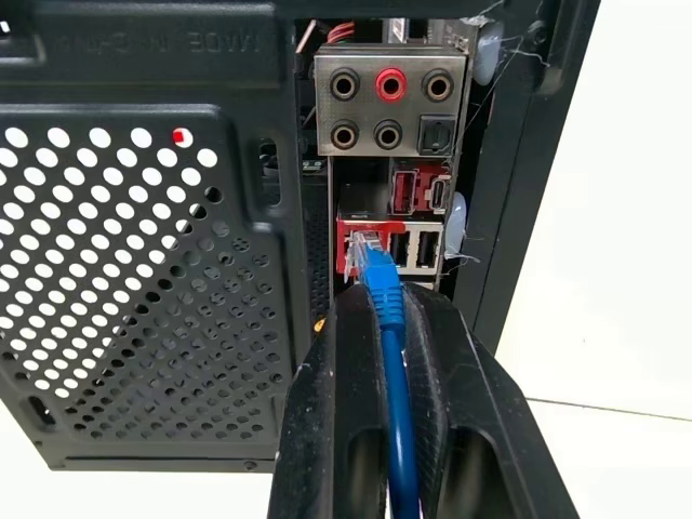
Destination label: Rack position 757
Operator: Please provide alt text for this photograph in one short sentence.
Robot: A black gripper holds a blue cable at the ports of a black computer case.
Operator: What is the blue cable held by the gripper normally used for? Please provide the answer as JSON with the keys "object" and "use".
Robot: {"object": "blue network cable", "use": "connecting a device to a wired network"}
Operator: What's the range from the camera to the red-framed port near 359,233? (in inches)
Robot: 5.4
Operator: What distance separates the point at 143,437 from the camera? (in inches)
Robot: 7.1
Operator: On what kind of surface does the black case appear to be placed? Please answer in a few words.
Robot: A plain white surface.
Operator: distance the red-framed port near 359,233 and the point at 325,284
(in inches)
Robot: 0.9
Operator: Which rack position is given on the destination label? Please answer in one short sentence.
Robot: The destination label gives rack position 757.
